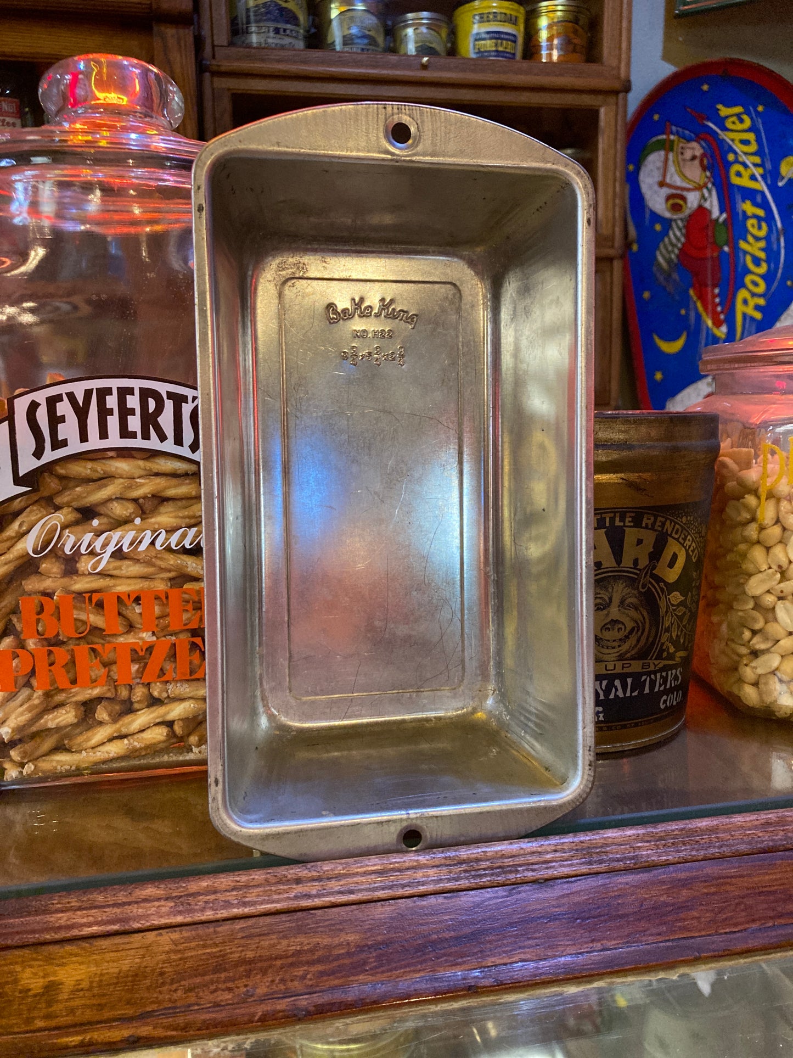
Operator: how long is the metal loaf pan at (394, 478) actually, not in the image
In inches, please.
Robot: Approximately 11.5 in.
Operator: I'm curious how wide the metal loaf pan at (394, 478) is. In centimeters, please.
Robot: Approximately 15.2 cm.
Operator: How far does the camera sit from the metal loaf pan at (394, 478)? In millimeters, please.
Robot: Approximately 401 mm.
